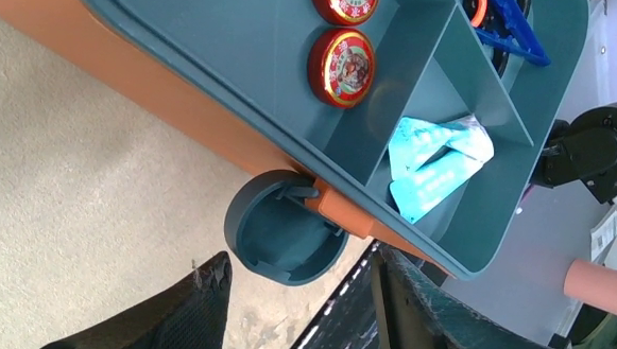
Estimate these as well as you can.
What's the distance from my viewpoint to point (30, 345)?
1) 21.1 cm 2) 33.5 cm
1)
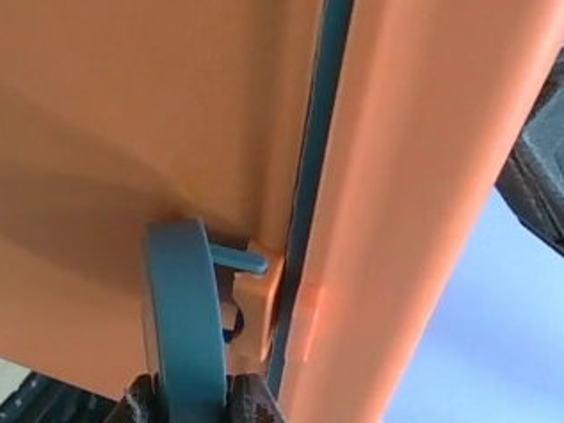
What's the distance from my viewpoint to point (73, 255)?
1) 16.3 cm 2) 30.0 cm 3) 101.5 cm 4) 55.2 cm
1)
